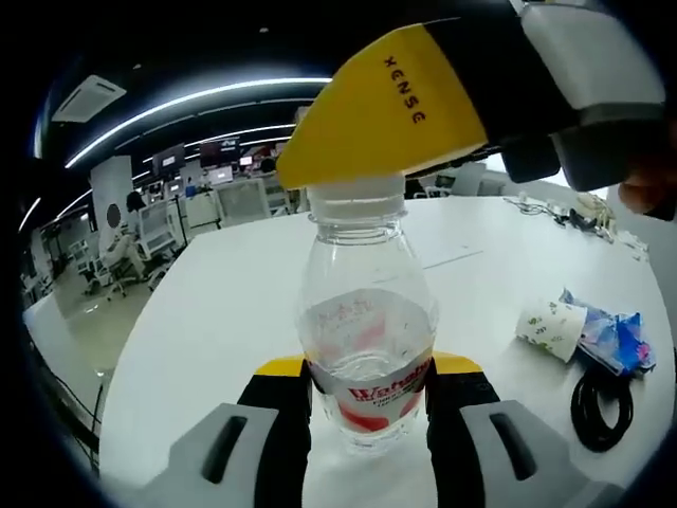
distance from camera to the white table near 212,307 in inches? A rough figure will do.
12

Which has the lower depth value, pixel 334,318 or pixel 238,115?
pixel 334,318

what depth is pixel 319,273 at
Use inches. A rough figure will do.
3

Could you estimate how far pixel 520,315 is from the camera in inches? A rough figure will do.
8

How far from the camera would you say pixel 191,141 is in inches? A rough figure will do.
148

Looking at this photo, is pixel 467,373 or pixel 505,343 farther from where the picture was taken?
pixel 505,343

